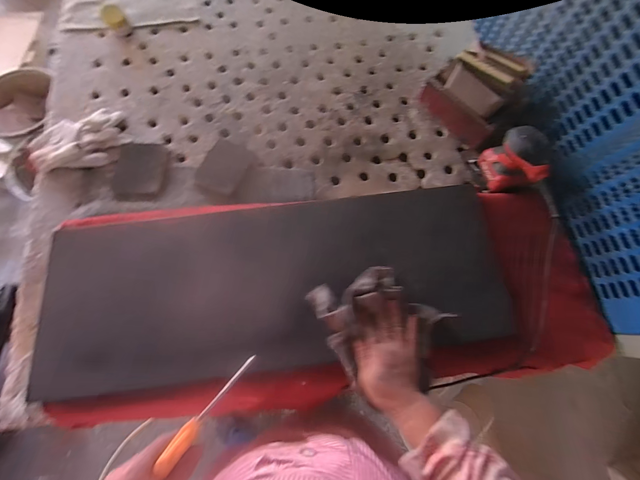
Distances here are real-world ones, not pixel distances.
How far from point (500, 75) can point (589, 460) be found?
1506 mm

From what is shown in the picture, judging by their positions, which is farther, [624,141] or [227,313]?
[227,313]

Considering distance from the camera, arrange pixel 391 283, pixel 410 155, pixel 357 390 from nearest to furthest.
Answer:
pixel 357 390 < pixel 391 283 < pixel 410 155

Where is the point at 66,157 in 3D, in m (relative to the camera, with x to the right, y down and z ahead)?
(-0.547, -0.178, 0.602)

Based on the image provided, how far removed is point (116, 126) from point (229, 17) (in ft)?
1.421

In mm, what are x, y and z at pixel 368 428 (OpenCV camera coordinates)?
(113, 440, 652)

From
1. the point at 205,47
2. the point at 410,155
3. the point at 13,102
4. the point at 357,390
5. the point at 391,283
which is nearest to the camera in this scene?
the point at 357,390

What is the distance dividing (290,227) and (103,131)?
19.11 inches

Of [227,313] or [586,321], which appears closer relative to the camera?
[586,321]

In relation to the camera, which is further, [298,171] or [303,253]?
[303,253]

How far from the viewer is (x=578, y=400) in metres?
1.142

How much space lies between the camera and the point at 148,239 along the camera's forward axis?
602 millimetres

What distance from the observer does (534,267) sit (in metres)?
0.506

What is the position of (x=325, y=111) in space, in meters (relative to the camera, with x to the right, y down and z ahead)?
(0.014, -0.317, 0.690)

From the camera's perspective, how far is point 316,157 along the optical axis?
0.654 m

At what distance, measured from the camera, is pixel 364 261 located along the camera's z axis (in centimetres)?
71.1

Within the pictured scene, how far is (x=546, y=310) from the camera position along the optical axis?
1.604 ft

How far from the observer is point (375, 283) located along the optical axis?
477mm

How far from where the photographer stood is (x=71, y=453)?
44.42 inches

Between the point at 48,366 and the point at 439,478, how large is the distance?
0.623 metres

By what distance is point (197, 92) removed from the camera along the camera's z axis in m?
0.696

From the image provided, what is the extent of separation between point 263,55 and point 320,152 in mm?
325

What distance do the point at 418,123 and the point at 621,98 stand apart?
34.4 centimetres
